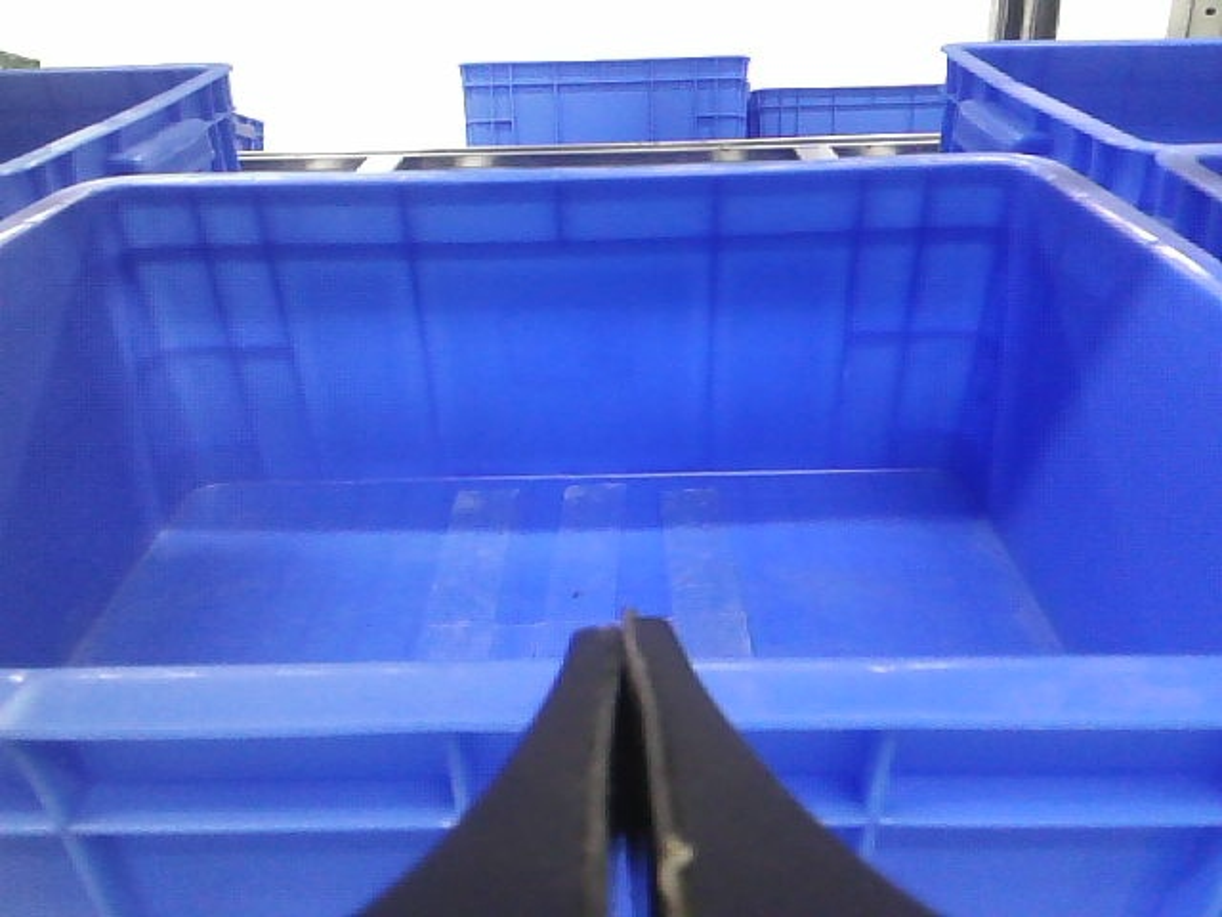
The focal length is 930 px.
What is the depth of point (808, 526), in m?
0.434
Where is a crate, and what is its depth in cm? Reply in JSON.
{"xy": [663, 96], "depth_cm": 120.0}
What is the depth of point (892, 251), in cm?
41.4
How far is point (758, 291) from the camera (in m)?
0.423
